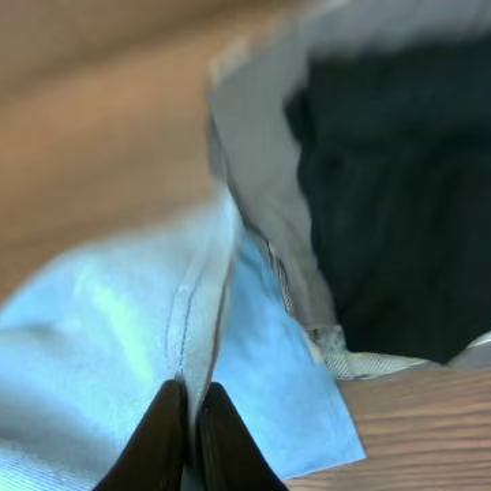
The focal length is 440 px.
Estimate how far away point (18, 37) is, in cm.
39.9
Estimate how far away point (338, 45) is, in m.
0.303
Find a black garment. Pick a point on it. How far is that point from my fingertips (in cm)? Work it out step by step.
Where the fingertips would meet: pixel (190, 406), depth ≈ 9.5 cm
Black garment: pixel (469, 209), depth ≈ 25.9 cm
Forward = object depth − fingertip depth = 25.9 − 9.5 = 16.4 cm
Right of the fingertips ≈ 16.4 cm
Down from the fingertips ≈ -5.5 cm
Distance = √(forward² + right² + down²) = √(16.4² + 16.4² + (-5.5)²) = 23.8 cm
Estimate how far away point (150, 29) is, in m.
0.426
